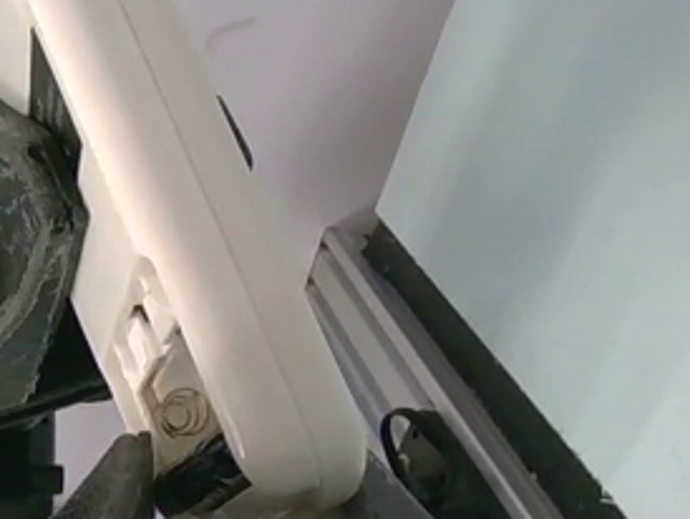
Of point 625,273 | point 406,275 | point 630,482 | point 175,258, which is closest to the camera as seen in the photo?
point 175,258

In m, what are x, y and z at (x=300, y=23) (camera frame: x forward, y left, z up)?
(0.651, 0.030, 0.151)

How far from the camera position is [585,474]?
44.6 cm

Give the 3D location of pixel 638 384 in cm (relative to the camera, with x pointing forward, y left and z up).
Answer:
(42.3, -12.3, -5.3)

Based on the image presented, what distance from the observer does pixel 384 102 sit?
2.275 feet

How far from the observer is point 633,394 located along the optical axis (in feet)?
1.396

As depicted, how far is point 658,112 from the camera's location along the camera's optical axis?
44.4cm

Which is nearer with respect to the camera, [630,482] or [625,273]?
[630,482]

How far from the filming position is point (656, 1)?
0.460 m

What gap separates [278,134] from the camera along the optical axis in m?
0.683

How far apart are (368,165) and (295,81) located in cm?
8.4

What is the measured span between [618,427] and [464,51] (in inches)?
10.61

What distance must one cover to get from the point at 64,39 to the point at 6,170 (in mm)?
25

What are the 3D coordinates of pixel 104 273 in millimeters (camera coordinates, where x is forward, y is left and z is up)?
(141, 35, -2)

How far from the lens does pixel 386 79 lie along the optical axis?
0.687 meters

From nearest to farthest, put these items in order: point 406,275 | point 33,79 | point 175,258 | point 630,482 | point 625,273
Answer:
point 175,258 < point 33,79 < point 630,482 < point 625,273 < point 406,275

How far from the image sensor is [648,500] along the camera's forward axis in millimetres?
406

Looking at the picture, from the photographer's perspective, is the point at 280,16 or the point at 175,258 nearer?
the point at 175,258

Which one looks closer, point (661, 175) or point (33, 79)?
point (33, 79)

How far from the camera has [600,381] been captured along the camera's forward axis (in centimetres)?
44.5

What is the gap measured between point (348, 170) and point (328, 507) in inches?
23.52

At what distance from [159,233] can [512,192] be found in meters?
0.427

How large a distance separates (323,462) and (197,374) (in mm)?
20
